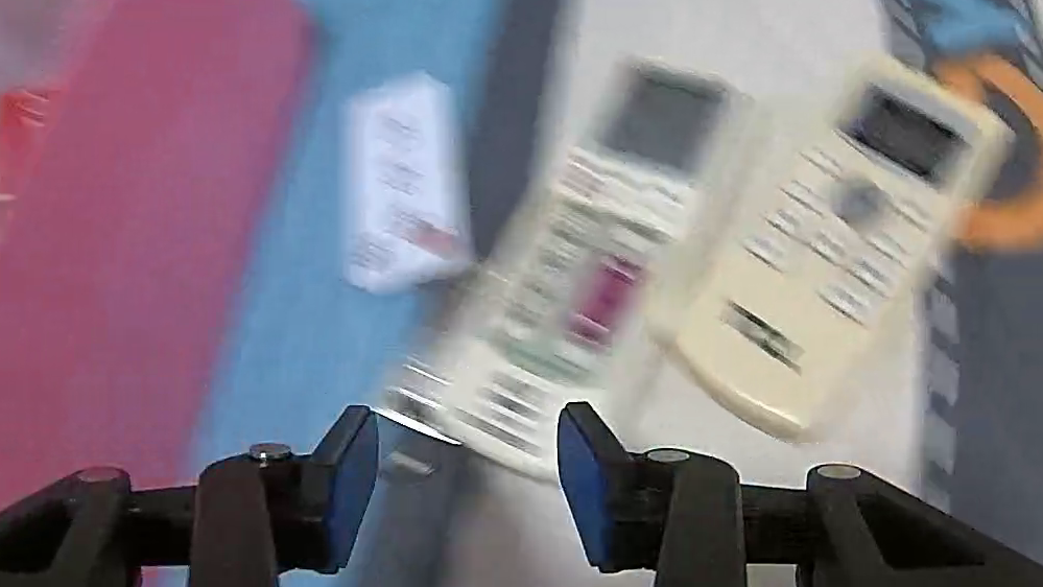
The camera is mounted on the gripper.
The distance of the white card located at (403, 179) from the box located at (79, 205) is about 11.3 centimetres.
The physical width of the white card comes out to 4.6 centimetres.
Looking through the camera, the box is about 21.0 centimetres away.
